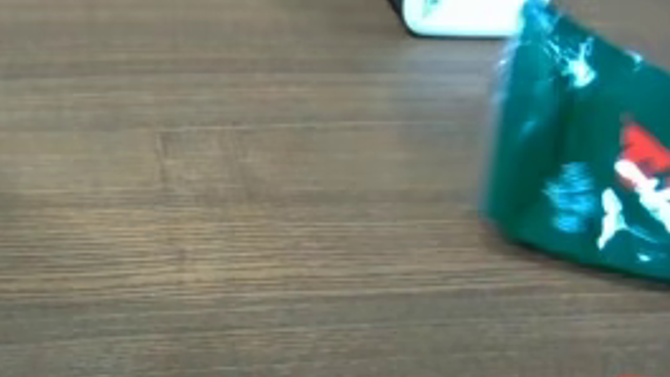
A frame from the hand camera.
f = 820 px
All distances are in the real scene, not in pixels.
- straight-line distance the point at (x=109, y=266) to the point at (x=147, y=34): 6.9 in.
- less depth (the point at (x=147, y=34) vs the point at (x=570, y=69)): The point at (x=570, y=69).
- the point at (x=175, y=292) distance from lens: 11.8 in.
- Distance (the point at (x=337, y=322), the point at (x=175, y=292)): 2.4 in.
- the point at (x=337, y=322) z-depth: 12.2 in.
